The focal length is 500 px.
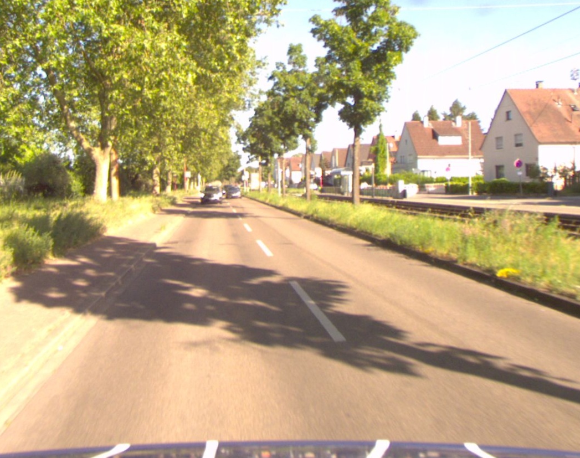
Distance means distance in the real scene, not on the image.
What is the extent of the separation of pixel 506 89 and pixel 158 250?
52146 millimetres

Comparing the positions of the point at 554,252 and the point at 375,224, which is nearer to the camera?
the point at 554,252

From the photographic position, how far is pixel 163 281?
8878 millimetres

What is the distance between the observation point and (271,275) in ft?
29.6

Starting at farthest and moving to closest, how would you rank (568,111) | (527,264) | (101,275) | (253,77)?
(568,111) > (253,77) > (101,275) > (527,264)

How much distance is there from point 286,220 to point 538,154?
131ft

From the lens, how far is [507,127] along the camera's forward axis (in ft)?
186

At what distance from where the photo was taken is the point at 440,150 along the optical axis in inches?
3122

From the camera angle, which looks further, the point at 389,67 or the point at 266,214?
the point at 266,214

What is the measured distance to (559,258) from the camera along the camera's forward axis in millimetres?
8779

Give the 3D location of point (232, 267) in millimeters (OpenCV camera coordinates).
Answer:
(-1271, 755, 10261)

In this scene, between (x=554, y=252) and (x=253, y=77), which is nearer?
(x=554, y=252)

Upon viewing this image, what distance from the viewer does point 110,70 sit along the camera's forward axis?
12.5 m

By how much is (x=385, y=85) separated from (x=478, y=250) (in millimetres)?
11710

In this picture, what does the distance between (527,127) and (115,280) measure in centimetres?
5308

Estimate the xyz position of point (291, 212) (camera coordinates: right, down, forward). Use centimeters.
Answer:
(-20, -87, 2554)

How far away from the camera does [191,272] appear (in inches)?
385

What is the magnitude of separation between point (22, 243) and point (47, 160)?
2425 centimetres

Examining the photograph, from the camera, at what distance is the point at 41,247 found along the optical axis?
29.7 feet

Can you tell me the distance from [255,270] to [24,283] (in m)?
4.10

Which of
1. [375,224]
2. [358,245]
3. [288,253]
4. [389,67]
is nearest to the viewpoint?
[288,253]

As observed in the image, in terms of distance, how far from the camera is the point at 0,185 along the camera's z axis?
25.0 meters

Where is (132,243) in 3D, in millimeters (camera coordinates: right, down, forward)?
(-4479, 417, 13531)
